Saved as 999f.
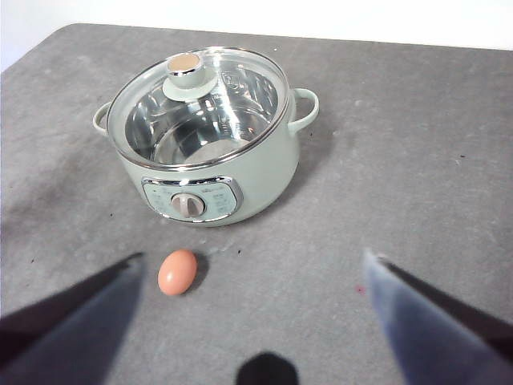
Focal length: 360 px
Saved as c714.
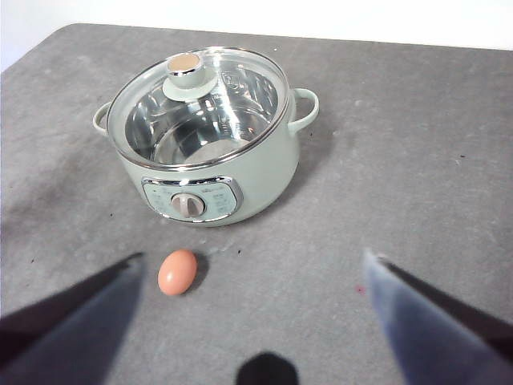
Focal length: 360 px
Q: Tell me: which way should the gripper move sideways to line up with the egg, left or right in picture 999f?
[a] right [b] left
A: [b] left
